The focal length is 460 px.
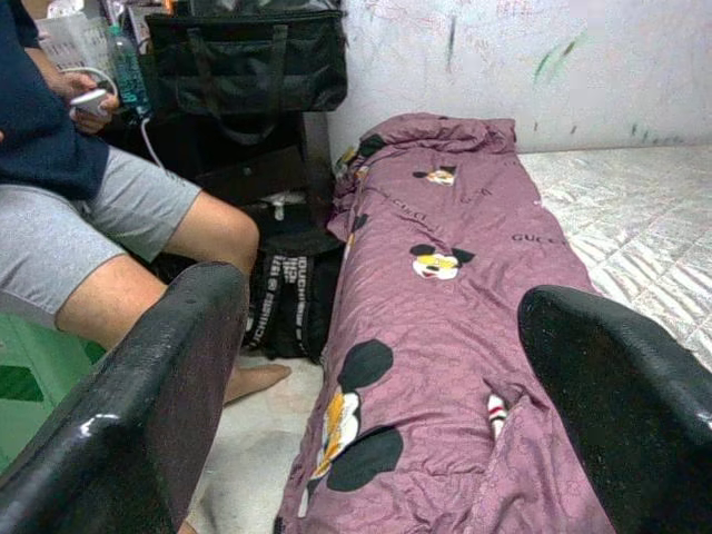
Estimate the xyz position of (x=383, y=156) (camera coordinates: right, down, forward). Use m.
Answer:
(0.078, -0.338, 1.374)

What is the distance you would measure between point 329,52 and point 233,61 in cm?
21.6

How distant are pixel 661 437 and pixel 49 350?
0.906m

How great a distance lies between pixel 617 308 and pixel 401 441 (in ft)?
1.540

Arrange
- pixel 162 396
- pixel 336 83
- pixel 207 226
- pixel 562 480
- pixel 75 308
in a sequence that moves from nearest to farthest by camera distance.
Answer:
1. pixel 162 396
2. pixel 562 480
3. pixel 75 308
4. pixel 207 226
5. pixel 336 83

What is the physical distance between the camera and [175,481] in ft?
0.226

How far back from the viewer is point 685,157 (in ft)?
4.366

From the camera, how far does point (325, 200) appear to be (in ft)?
4.422

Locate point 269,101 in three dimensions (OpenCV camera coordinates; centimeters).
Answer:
(-19.8, -37.5, 102.0)

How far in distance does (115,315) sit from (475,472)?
0.508m

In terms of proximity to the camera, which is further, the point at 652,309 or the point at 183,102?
the point at 183,102

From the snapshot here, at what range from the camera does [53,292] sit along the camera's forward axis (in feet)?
2.007

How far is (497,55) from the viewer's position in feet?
4.399

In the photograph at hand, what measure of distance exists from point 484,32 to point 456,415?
1.198 m

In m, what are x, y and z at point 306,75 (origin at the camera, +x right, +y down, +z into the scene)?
(-0.114, -0.432, 1.012)

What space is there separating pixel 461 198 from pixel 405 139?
38.8 cm

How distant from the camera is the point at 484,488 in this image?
1.286 ft

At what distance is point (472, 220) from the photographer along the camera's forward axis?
0.984 m

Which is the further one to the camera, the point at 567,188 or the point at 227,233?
the point at 567,188

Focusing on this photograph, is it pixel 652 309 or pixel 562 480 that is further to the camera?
pixel 652 309

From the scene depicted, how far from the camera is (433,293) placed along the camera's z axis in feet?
2.520

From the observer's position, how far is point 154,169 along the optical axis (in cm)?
86.9

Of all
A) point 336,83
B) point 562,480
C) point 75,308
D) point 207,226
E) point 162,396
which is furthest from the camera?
point 336,83
